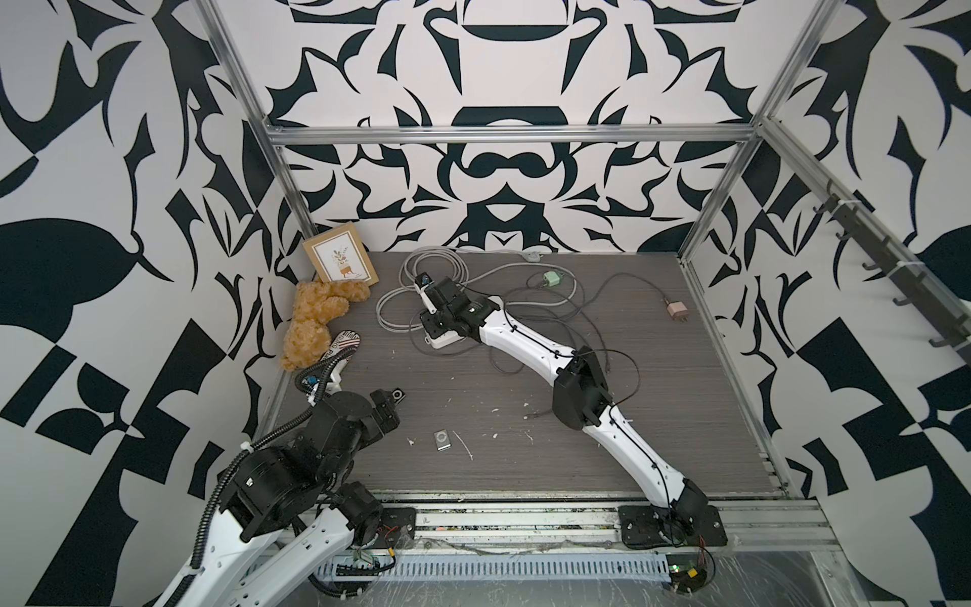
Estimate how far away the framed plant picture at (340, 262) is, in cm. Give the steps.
Opposite edges: (316, 273), (364, 251)
Real size ≈ 14.2 cm
Size in pixels = √((364 - 316)² + (273 - 251)²) = 53 px
Focal length ≈ 380 px
Distance = focal length × real size / size in pixels = 380 × 14.2 / 53 = 101.8 cm
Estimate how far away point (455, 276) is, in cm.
115.7
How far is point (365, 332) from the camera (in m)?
1.041
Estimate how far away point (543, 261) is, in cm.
120.4
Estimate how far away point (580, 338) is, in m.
1.023
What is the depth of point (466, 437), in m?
0.872
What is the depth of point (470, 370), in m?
0.979
